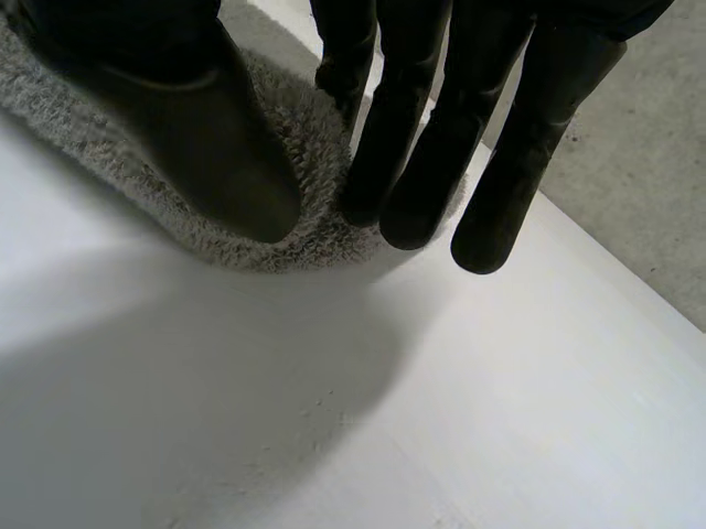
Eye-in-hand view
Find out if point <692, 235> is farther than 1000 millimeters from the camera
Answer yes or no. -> no
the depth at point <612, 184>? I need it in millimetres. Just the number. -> 556
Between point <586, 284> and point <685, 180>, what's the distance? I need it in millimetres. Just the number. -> 204
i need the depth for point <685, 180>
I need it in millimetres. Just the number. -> 515
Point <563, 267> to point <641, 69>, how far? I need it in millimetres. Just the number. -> 270
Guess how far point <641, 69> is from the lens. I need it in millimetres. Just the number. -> 513
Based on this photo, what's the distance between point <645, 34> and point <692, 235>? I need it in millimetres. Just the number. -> 245
